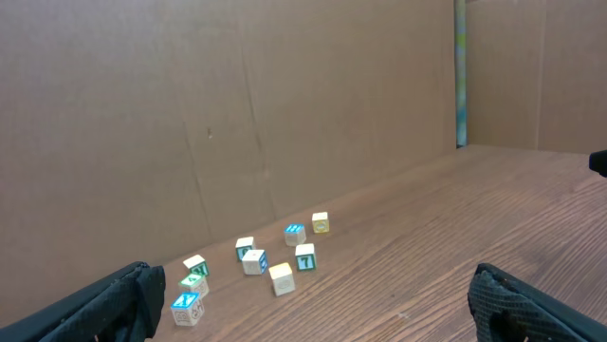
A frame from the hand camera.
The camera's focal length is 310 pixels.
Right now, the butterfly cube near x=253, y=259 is 0.435m from the gripper tips.
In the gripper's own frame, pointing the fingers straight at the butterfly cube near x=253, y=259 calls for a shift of 0.084m to the left and 0.281m down.
